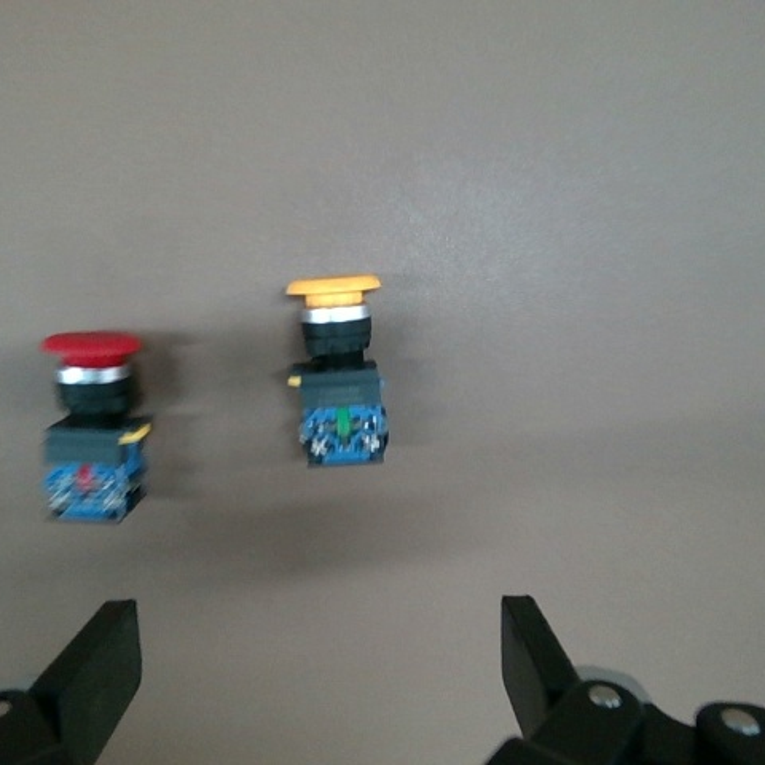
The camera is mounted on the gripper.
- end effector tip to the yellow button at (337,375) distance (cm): 12
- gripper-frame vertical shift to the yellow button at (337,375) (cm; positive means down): -5
